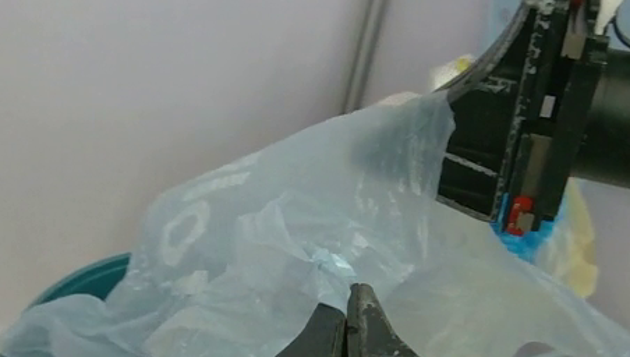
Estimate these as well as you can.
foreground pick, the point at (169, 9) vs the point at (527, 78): the point at (527, 78)
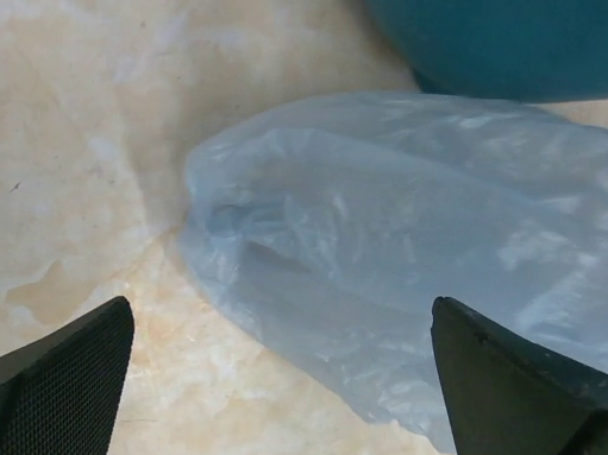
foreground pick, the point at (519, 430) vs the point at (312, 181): the point at (519, 430)
